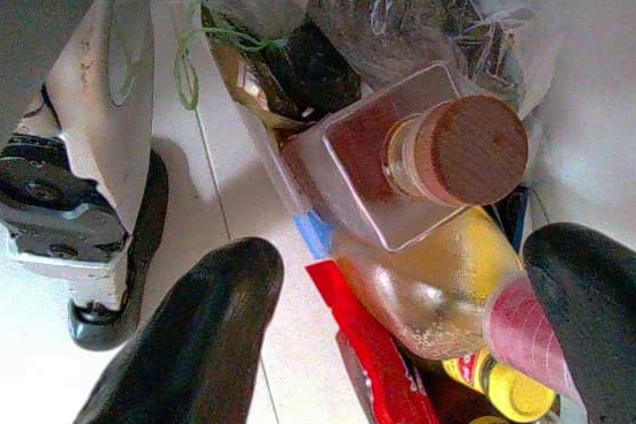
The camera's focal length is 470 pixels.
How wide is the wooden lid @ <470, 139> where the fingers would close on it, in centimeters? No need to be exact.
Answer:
approx. 3 centimeters
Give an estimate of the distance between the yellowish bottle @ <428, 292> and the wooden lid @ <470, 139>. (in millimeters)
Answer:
approx. 95 millimeters
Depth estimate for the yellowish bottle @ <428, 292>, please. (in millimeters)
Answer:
approx. 196 millimeters
